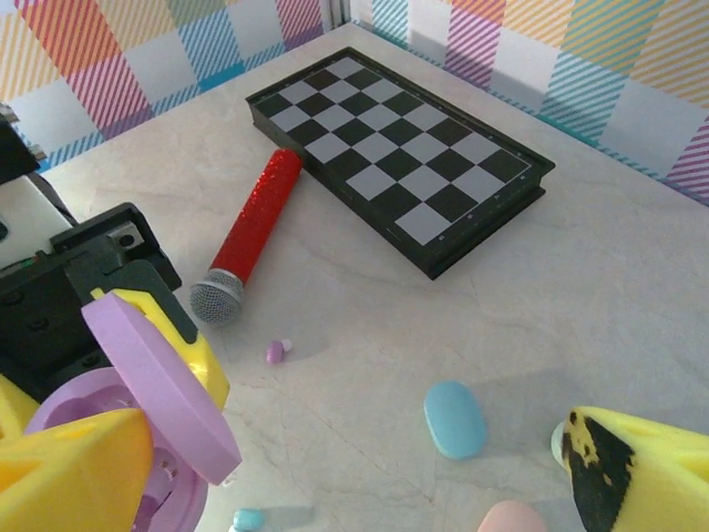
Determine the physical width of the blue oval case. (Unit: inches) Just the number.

1.7

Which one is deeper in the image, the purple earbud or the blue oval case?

purple earbud

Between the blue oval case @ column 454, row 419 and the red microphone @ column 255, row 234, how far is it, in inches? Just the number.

10.4

